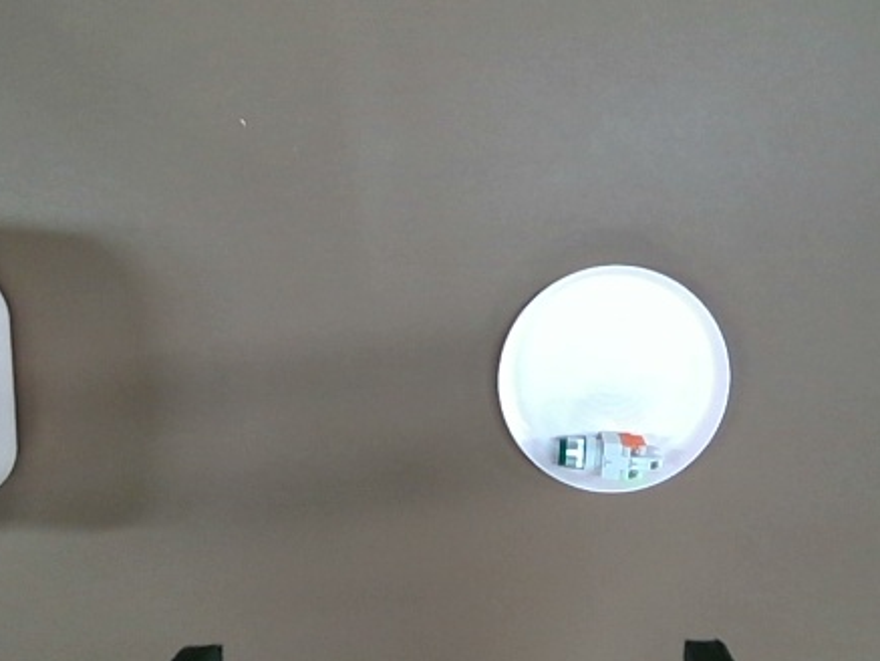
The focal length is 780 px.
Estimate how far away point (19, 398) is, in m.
0.65
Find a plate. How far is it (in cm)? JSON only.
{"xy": [613, 363], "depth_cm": 63.5}
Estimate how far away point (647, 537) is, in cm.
66.5
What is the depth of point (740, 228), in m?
0.62
